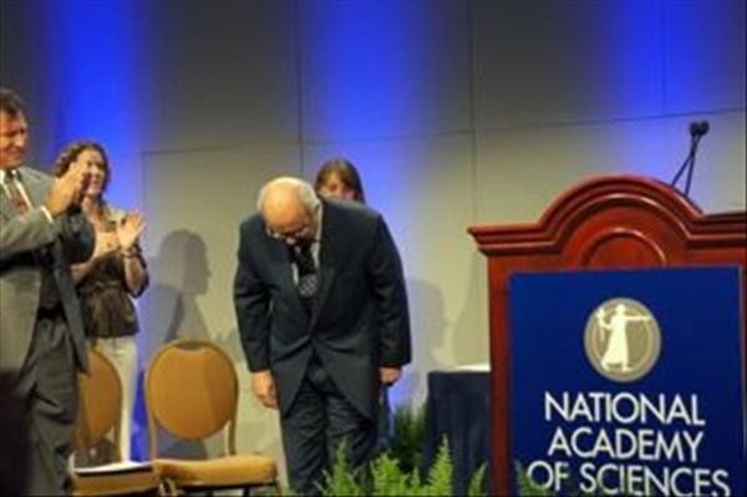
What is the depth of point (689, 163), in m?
4.371
